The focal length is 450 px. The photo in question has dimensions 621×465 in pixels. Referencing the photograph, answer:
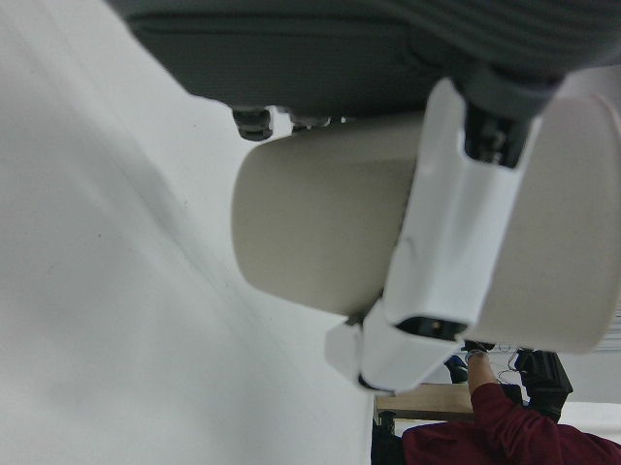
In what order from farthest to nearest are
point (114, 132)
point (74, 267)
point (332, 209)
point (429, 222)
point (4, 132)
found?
point (114, 132)
point (74, 267)
point (4, 132)
point (332, 209)
point (429, 222)

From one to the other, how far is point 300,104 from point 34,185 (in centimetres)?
18.3

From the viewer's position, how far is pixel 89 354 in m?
0.253

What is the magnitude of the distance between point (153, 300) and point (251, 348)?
16.7cm

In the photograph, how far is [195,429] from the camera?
0.350 metres

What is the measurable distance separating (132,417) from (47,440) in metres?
0.063

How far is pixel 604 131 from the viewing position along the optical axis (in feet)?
0.311

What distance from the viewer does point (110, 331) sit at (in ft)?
0.878

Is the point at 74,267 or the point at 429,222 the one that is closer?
the point at 429,222

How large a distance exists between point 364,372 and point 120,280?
0.216m

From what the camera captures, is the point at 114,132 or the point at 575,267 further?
the point at 114,132

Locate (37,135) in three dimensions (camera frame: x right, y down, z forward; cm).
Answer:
(-14.0, -4.9, 22.8)

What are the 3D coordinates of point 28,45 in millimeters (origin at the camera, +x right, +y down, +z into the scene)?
(-142, -93, 224)

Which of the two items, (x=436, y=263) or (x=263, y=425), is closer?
(x=436, y=263)

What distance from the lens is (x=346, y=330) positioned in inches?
4.66

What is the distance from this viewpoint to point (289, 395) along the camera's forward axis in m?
0.541

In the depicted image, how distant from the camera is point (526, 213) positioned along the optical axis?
0.312ft

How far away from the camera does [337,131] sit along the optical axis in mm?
117

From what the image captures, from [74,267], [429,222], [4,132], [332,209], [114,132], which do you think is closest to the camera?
[429,222]

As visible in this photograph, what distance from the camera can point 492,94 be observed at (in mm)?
72

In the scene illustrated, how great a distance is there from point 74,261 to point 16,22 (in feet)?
0.403

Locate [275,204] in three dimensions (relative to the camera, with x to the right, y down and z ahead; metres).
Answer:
(-0.010, -0.007, 0.118)

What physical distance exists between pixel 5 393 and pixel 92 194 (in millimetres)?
112
